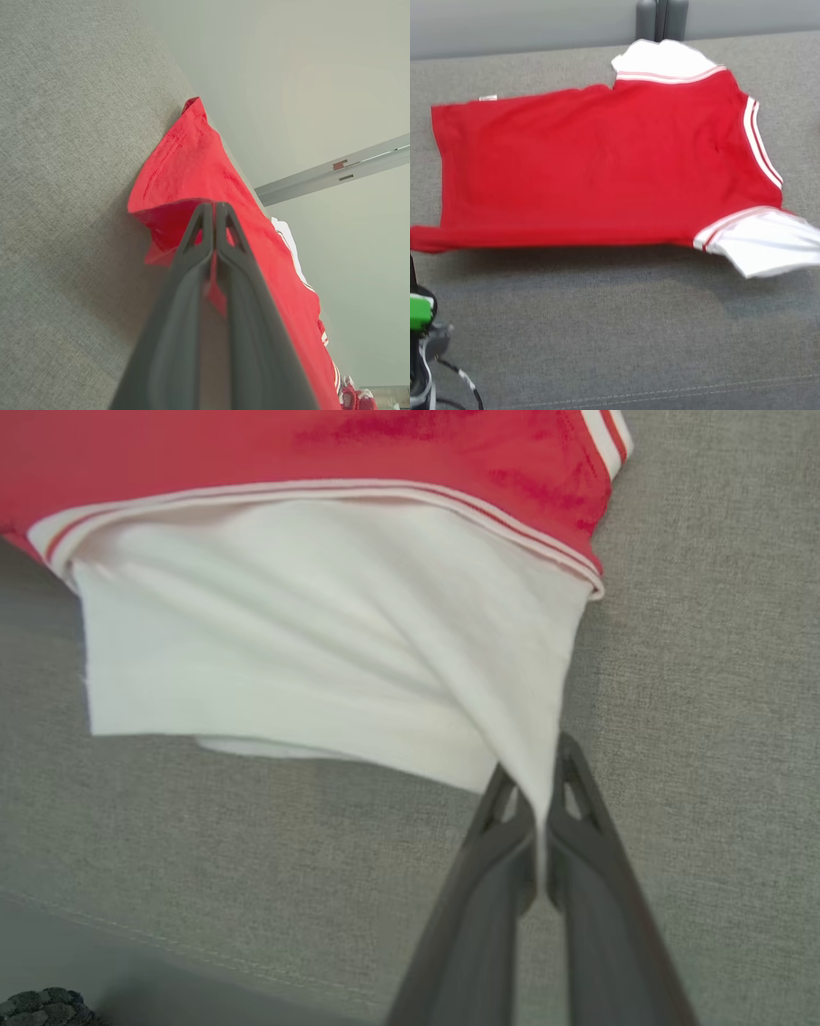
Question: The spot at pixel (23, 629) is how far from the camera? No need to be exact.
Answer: 284mm

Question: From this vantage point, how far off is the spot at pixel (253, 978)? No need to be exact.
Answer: 245mm

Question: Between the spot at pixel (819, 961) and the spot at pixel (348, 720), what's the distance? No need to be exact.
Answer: 180mm

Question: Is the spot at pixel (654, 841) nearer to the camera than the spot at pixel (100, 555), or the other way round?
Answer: the spot at pixel (100, 555)

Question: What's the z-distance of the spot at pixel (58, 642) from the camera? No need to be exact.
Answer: 276mm

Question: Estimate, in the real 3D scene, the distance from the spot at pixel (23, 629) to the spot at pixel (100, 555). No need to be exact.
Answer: 159mm

